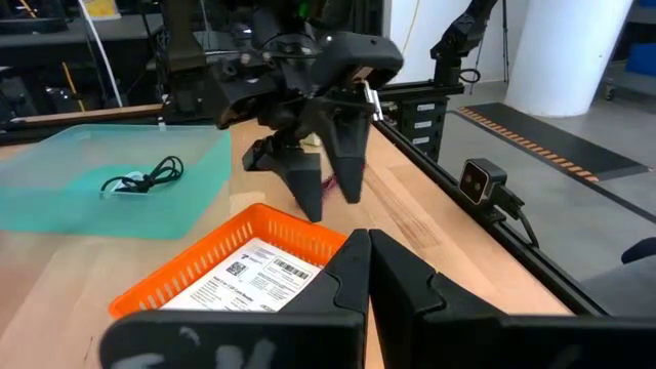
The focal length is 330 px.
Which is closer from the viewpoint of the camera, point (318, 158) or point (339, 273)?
point (339, 273)

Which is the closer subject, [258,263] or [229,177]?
[258,263]

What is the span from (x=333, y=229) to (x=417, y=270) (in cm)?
31.6

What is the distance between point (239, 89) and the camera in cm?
25.2

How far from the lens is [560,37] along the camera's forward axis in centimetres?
278.7

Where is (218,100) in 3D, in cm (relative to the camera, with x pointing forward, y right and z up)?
(25.8, -8.7, 6.8)

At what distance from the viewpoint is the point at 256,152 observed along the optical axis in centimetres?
33.3

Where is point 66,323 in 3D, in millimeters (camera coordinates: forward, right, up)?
(283, -228, -117)

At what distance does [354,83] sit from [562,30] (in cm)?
339.8

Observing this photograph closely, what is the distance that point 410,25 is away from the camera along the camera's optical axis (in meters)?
2.85

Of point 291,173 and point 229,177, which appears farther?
point 229,177

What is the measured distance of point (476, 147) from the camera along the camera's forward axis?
8.230ft

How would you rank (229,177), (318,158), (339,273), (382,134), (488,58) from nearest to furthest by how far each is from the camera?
(339,273), (318,158), (229,177), (382,134), (488,58)

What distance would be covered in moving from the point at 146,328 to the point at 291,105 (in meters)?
0.26

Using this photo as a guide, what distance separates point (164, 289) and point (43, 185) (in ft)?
1.10

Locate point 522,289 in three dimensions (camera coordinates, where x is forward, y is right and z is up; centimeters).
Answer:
(30.8, 17.9, -9.5)

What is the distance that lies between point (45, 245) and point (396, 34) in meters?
3.06

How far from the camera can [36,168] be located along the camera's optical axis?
0.44m

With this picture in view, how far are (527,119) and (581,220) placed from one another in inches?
61.94

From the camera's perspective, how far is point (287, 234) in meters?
0.32

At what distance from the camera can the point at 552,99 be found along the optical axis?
3.03 m

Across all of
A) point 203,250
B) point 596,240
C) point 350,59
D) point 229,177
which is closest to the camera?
point 350,59

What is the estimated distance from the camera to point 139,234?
375 millimetres
